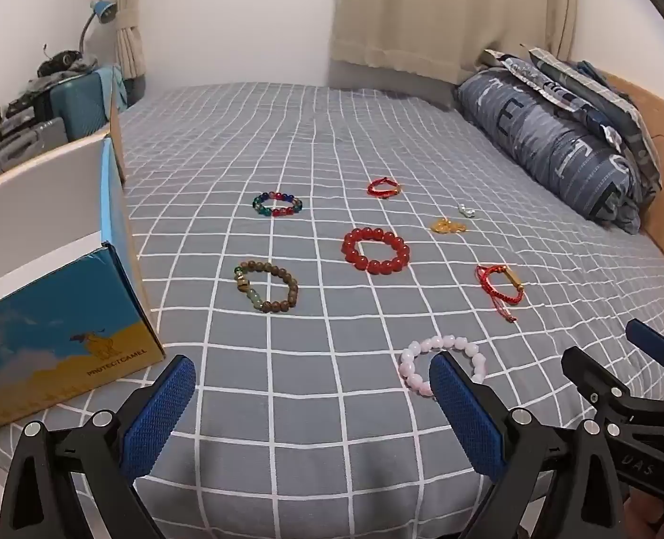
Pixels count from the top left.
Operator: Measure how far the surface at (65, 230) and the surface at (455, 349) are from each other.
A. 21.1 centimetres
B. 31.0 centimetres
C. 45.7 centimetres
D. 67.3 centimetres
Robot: C
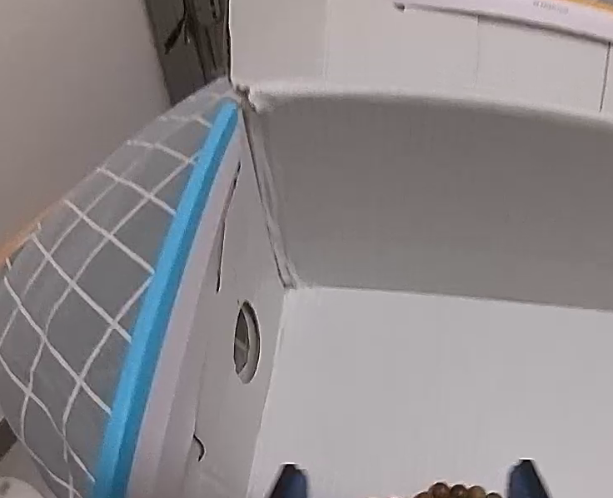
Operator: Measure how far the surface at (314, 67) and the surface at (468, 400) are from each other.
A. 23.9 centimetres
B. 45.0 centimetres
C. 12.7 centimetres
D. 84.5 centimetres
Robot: A
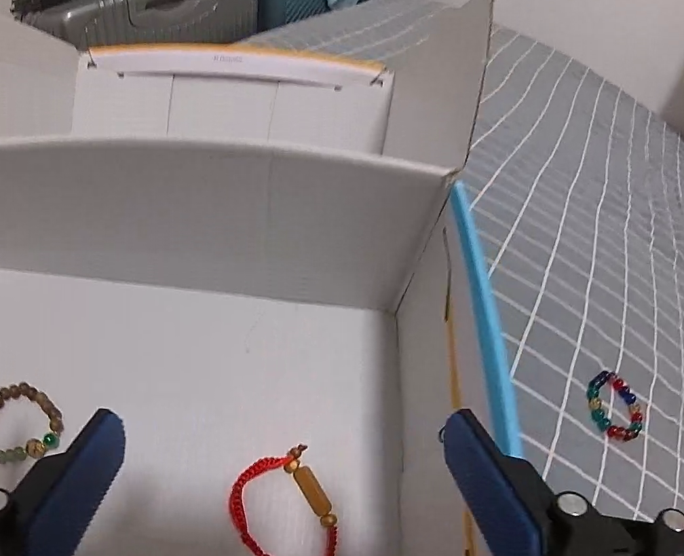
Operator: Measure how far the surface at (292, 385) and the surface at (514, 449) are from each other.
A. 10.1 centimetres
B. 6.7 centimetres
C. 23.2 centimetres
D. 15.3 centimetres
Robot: D
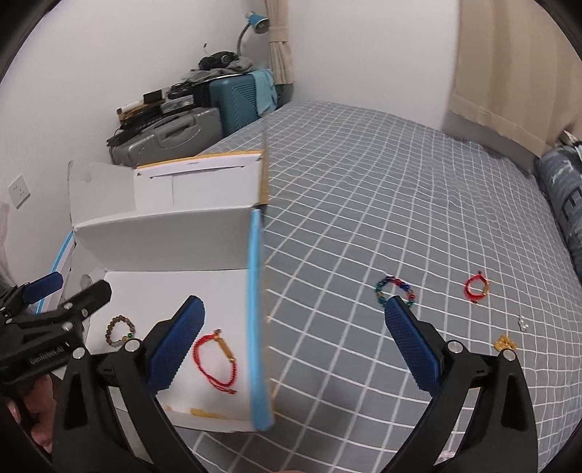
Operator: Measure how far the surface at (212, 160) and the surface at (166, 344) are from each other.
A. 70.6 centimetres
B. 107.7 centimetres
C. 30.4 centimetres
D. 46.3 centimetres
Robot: D
